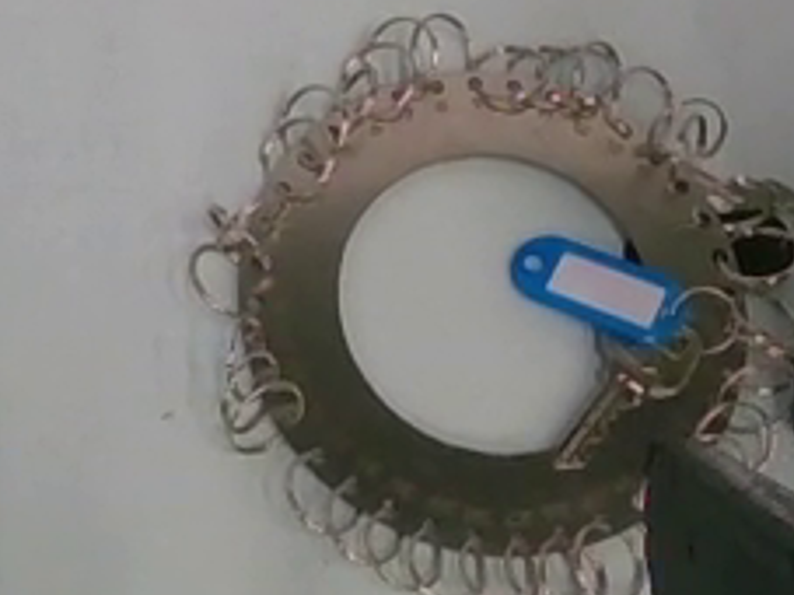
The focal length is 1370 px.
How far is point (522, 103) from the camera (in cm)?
39.4
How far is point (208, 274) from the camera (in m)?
0.368
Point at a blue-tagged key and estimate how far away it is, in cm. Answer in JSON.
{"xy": [599, 288], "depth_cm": 37.4}
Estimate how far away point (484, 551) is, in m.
0.350
